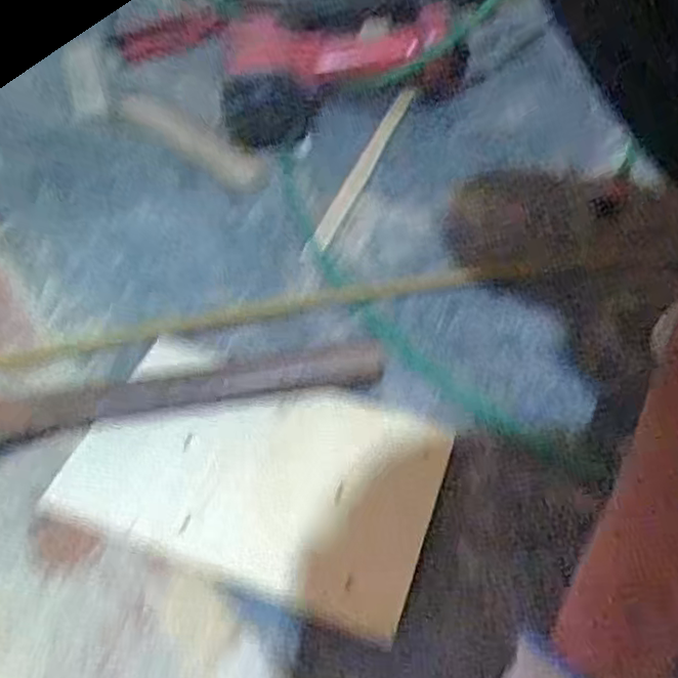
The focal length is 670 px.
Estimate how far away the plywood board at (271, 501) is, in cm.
48.5
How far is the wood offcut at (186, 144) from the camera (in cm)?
71.6
